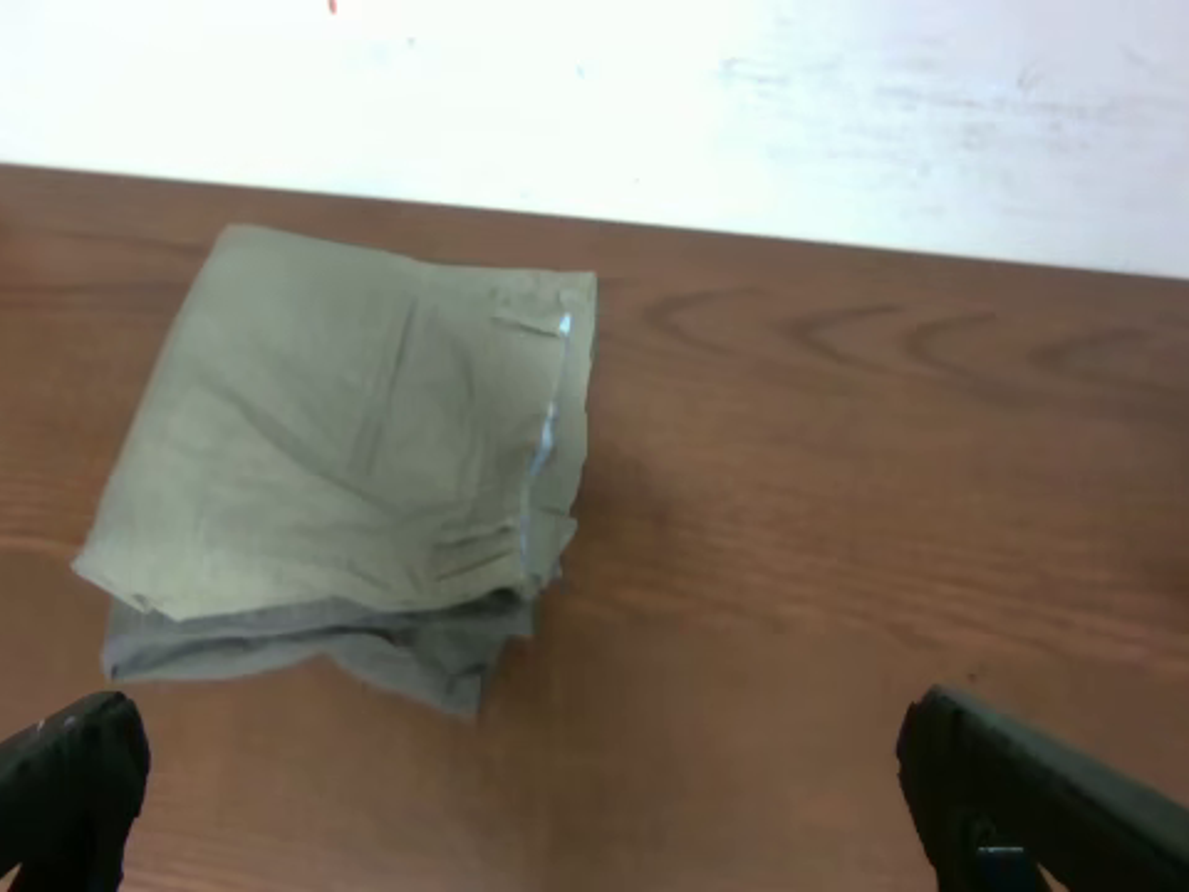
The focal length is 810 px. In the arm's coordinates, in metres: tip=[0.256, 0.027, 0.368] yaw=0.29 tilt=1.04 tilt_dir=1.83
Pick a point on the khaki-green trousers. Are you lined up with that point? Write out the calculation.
Khaki-green trousers: at (357, 447)
Going straight down, the gripper lands: below the picture
Error right in the picture ≈ -0.086 m
Error up in the picture ≈ 0.252 m
Picture right, in the arm's axes = (cos(yaw), sin(yaw)) = (cos(0.29), sin(0.29)) = (0.958, 0.286)
Picture up, in the arm's axes = (-sin(yaw), cos(yaw)) = (-0.286, 0.958)
Move = error right × picture right + error up × picture up = -0.086 × (0.958, 0.286) + 0.252 × (-0.286, 0.958) = (-0.154, 0.217) m
Goal = tip + move = (0.256, 0.027) + (-0.154, 0.217) = (0.102, 0.244) m
Length of the move = √((-0.154)² + 0.217²) = 0.266 m
Lined up (within 0.02 m)? 0.266 ≥ 0.02, so no
